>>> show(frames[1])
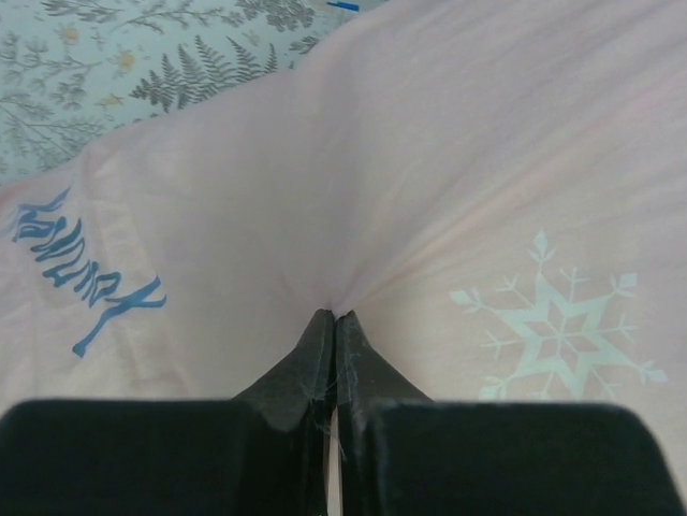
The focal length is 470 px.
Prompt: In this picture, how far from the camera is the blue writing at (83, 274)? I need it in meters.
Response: 0.281 meters

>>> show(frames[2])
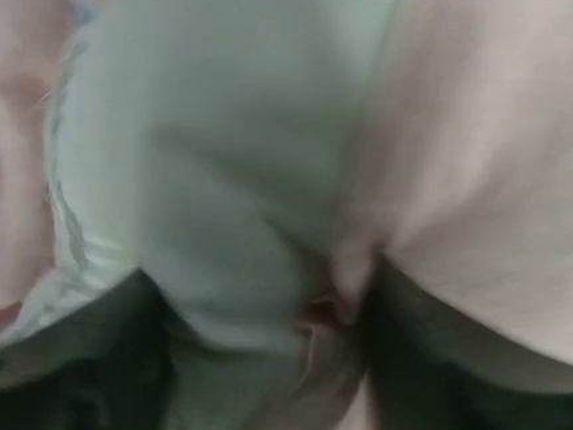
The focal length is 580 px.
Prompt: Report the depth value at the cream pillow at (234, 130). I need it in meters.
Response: 0.134 meters

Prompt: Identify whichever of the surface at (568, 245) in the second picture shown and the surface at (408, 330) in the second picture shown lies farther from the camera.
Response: The surface at (568, 245) in the second picture shown

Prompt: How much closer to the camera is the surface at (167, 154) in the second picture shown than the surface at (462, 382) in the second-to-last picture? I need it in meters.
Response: 0.105 meters

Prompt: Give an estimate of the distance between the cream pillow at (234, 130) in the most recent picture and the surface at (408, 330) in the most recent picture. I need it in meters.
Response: 0.064 meters

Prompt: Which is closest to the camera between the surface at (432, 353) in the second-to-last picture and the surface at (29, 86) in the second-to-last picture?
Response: The surface at (432, 353) in the second-to-last picture

